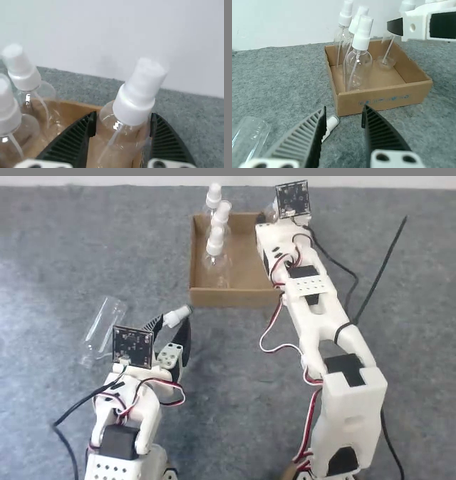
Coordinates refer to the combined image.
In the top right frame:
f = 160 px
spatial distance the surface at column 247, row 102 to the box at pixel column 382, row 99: 25.2 cm
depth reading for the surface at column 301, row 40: 46.0 cm
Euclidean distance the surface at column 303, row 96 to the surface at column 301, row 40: 21.7 cm
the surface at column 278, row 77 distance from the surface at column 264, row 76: 3.3 cm
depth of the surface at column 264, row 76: 35.9 cm
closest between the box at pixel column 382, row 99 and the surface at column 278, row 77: the box at pixel column 382, row 99
